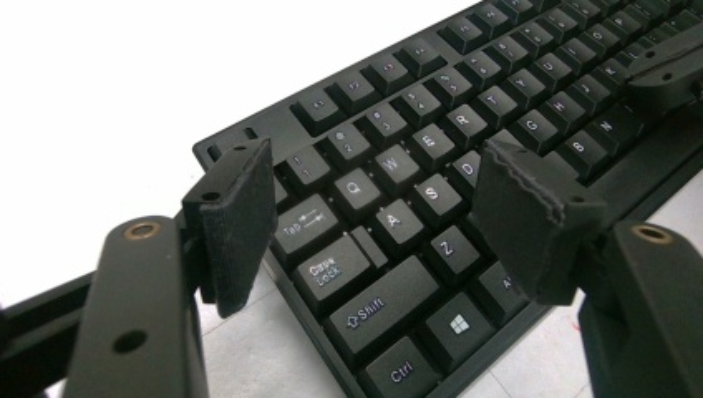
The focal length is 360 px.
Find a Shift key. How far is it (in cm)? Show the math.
Pixel: (365, 324)
Opposite edges: (336, 346), (430, 275)
Span in pixels = √((430 - 336)² + (346 - 275)²) = 118 px
Physical span ≈ 3.8 cm
Distance = focal length × physical span / span in pixels = 360 × 3.8 / 118 = 11.6 cm
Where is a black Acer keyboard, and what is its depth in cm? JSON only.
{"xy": [407, 302], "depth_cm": 11.6}
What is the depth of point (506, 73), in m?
0.169
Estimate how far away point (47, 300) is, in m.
0.063
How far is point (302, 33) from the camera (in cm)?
19.8
